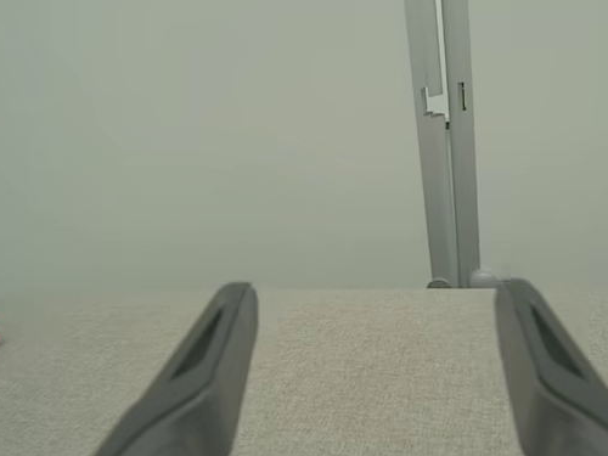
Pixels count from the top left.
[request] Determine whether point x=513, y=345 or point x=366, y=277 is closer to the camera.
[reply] Checking point x=513, y=345 against point x=366, y=277, the one with less depth is point x=513, y=345.
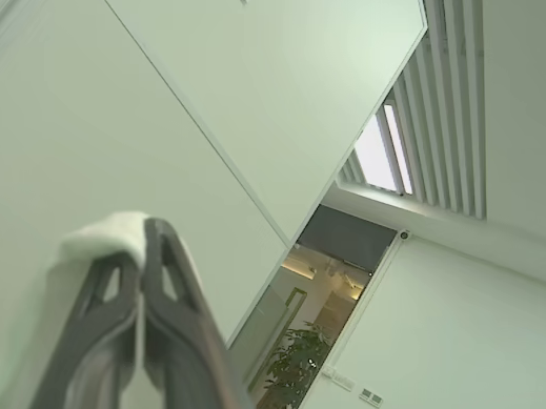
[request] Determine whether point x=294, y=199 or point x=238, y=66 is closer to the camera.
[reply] Checking point x=294, y=199 against point x=238, y=66, the one with less depth is point x=238, y=66.
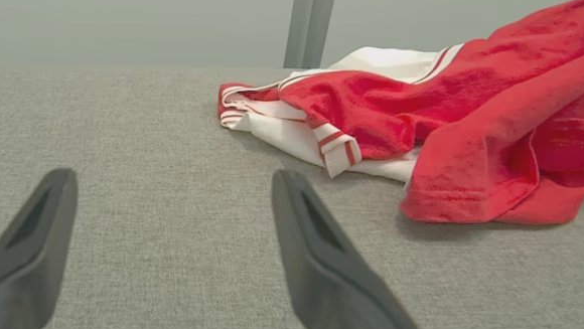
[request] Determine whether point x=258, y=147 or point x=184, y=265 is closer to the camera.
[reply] Checking point x=258, y=147 against point x=184, y=265, the one with less depth is point x=184, y=265.
